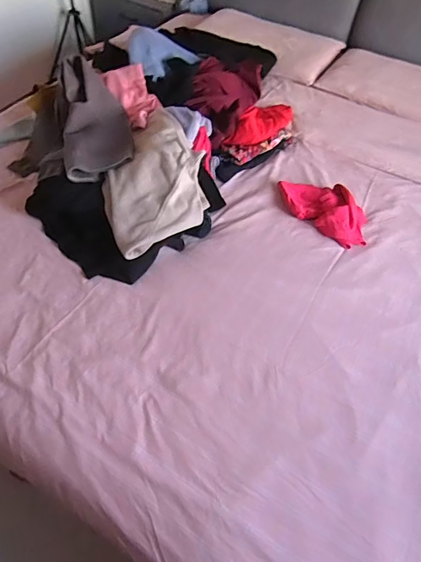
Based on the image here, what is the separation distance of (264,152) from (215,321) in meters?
0.75

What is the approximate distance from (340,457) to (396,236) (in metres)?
0.74

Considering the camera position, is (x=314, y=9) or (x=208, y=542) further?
(x=314, y=9)

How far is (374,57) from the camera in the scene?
1.74 meters

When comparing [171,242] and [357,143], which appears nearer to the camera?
[171,242]

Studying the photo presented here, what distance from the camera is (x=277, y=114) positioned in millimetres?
1588

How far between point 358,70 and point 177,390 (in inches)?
61.76

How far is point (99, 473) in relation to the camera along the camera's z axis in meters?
0.83

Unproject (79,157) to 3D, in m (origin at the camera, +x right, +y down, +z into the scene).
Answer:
(-0.376, -0.356, 1.185)

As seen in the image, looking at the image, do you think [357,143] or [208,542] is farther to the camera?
[357,143]

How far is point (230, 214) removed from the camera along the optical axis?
1.31m

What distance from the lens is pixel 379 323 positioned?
1106 mm

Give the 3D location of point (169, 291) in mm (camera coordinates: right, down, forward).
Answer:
(-113, 28, 1120)

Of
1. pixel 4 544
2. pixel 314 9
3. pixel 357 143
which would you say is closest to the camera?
pixel 4 544

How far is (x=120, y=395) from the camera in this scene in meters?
0.94

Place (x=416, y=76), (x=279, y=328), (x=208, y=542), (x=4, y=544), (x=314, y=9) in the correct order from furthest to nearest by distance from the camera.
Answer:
(x=314, y=9), (x=416, y=76), (x=4, y=544), (x=279, y=328), (x=208, y=542)

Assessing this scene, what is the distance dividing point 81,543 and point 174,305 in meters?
0.84

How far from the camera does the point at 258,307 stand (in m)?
1.10

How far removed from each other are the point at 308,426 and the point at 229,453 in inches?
7.45

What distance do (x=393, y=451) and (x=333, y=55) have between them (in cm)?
183.5

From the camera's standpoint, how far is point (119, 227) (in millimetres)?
1159

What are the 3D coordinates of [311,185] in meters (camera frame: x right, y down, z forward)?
(0.347, -0.328, 1.413)

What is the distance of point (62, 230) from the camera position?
1.18m
